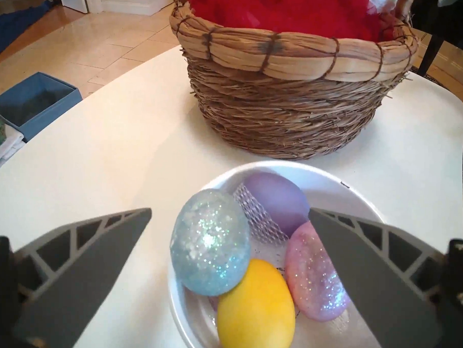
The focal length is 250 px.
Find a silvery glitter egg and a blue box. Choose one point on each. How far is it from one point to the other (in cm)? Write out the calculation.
Silvery glitter egg: at (210, 237), depth ≈ 11.1 cm
Blue box: at (40, 98), depth ≈ 123.6 cm
Difference in the image plane ≈ 106.3 cm
Depth difference = 123.6 - 11.1 = 112.5 cm
Distance = sqrt(difference in the image plane^2 + depth difference^2) = sqrt(106.3^2 + 112.5^2) = 154.8 cm
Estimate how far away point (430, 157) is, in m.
0.265
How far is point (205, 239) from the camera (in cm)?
11.1
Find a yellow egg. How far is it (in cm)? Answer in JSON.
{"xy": [256, 318], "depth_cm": 11.1}
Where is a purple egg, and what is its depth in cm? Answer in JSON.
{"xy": [283, 200], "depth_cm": 15.8}
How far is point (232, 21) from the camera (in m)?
0.219
